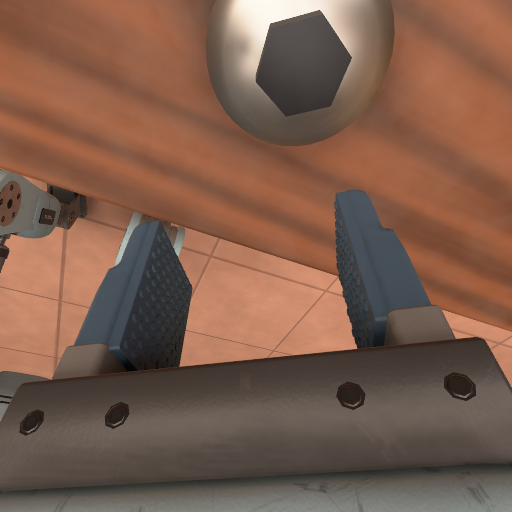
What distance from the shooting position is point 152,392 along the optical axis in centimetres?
6.7

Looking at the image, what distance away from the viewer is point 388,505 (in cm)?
4.7

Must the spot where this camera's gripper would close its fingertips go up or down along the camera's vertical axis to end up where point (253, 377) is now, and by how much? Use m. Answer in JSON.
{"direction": "down", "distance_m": 0.027}

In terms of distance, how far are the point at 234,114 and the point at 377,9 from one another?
0.09 m

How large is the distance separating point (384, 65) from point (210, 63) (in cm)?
9.4

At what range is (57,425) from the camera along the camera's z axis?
65mm

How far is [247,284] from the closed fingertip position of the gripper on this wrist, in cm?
140.0

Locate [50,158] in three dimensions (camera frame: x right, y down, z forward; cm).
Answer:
(-15.6, -7.4, 26.1)

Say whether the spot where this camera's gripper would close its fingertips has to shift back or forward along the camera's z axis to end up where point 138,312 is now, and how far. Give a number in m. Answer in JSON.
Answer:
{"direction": "back", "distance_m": 0.034}

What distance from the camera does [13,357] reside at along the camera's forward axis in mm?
1936

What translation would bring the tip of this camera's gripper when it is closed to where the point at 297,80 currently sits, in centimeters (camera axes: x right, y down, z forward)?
(2.1, -8.3, 3.9)

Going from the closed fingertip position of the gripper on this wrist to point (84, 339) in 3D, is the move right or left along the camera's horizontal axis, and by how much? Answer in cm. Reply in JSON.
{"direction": "left", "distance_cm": 4.4}

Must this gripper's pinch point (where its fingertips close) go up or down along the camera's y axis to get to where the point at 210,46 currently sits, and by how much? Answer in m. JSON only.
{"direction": "up", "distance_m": 0.105}

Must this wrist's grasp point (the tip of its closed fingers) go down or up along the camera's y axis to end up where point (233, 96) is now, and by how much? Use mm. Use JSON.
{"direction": "up", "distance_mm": 84}

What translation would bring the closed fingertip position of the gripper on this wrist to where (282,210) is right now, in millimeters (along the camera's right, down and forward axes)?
(23, -35, 164)

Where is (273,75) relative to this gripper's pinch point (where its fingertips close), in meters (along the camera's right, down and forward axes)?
(0.009, -0.085, 0.038)

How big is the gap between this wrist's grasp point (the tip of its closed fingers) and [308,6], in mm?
120

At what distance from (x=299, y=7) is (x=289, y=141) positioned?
0.07m

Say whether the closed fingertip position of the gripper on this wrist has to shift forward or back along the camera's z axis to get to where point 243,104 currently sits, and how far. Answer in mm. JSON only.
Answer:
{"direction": "forward", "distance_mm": 61}

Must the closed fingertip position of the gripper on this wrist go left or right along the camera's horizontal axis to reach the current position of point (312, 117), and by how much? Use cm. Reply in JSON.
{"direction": "right", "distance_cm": 3.3}
